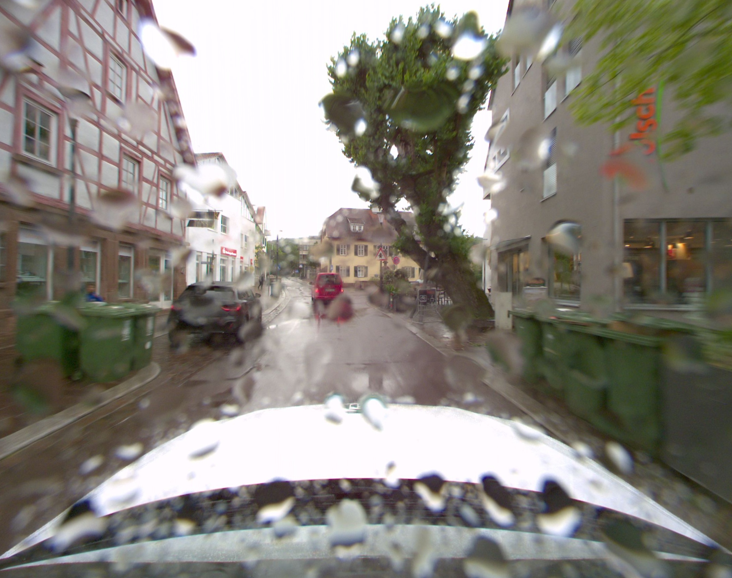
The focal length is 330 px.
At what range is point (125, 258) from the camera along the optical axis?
10.4 meters

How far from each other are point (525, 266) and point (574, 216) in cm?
550

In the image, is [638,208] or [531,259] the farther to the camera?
[531,259]

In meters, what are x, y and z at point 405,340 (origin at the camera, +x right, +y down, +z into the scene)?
(0.95, 1.24, 8.14)

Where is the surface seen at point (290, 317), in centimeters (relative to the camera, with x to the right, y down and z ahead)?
(-304, 110, 1290)

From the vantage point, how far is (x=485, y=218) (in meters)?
32.8

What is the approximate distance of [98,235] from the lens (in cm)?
873

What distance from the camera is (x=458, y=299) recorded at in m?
11.4

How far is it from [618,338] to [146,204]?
13.0m

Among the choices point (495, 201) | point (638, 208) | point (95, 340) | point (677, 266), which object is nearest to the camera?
point (95, 340)

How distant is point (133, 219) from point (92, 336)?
282 inches

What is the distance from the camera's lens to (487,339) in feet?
26.1

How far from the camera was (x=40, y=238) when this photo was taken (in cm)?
720

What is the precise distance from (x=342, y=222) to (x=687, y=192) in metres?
43.4

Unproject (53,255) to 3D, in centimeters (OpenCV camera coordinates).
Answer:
(-752, -80, 752)

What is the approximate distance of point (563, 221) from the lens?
36.0ft

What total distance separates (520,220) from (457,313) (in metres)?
6.07

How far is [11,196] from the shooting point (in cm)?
629

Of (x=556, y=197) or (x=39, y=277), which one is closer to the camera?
(x=39, y=277)

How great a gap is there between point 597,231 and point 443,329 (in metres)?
4.97

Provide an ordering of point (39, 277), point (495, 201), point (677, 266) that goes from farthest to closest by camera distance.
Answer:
1. point (495, 201)
2. point (677, 266)
3. point (39, 277)

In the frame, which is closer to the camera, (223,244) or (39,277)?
(39,277)

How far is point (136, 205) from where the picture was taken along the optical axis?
33.7ft
